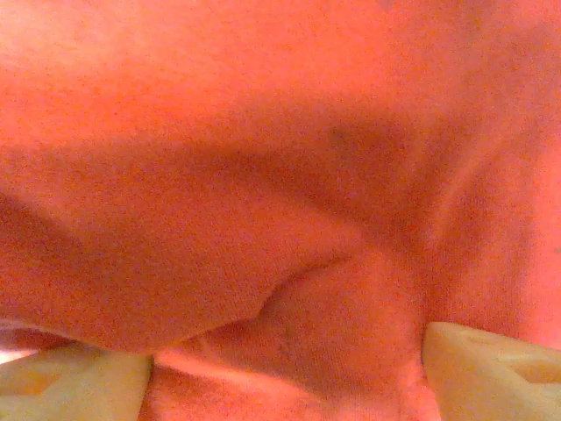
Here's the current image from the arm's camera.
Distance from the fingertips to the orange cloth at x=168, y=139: 0.060 meters.
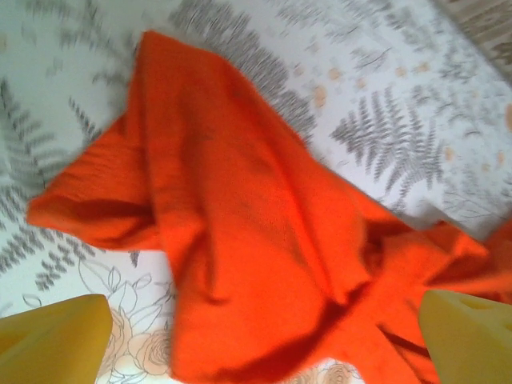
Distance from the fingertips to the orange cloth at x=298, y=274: 0.105 meters.
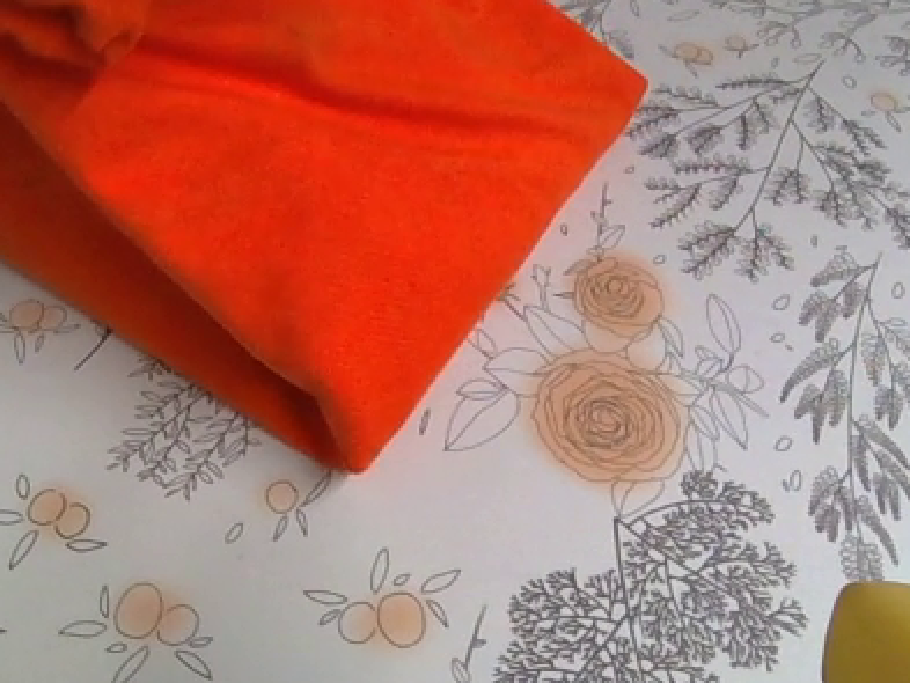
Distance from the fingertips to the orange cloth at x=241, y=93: 0.165 meters.
